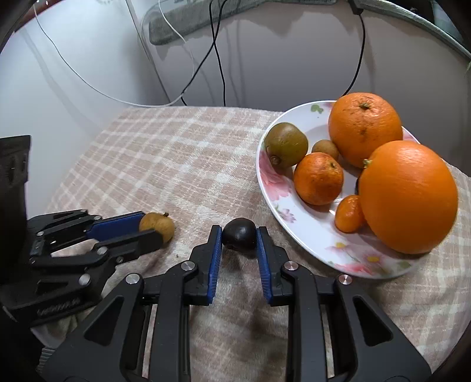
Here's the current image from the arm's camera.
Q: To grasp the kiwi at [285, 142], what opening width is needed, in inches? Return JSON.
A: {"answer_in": 1.2}
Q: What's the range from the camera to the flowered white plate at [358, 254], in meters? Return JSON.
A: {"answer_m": 0.085}
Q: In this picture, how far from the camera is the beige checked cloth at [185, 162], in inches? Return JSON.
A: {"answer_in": 7.7}
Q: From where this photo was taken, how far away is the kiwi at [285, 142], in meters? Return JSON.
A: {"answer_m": 0.118}
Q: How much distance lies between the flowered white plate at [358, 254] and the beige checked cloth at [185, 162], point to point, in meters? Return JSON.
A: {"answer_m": 0.184}
